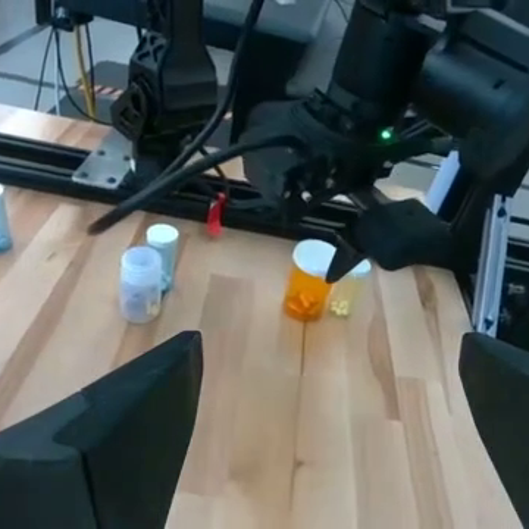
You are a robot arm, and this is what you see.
[request] To grab the small white bottle at pixel (141, 263), do I steer left or right? Answer in JSON.
[reply] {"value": "left"}
[request] Given the gripper's current pointing direction, how far ahead of the fingertips is the orange medicine bottle at pixel (307, 288) (meters)? Answer in JSON.
[reply] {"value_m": 0.30}
[request] How far is the white cap at pixel (313, 252) from my fingertips (meters)? Answer in JSON.
[reply] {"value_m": 0.32}
[request] pointing line of jaws within 0.05 m of the orange medicine bottle at pixel (307, 288)
Answer in JSON.
[reply] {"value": false}
